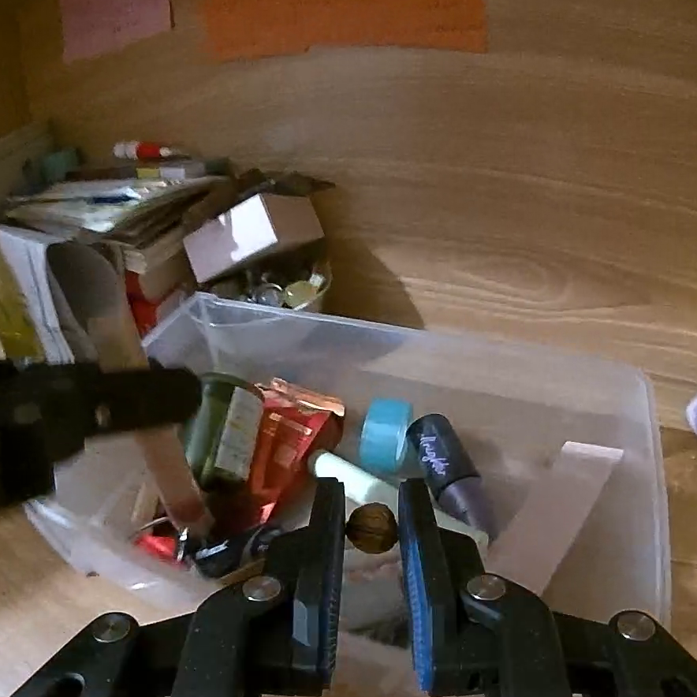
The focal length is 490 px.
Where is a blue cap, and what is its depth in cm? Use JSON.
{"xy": [384, 435], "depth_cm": 24.5}
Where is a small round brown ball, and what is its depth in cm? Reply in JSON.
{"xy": [372, 527], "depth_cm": 12.5}
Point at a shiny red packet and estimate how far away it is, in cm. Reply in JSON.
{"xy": [296, 435], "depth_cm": 25.4}
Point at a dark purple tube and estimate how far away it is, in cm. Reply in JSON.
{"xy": [449, 471], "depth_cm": 23.2}
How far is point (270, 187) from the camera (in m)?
0.295
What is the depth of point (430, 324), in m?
0.369
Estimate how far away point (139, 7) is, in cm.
28.2
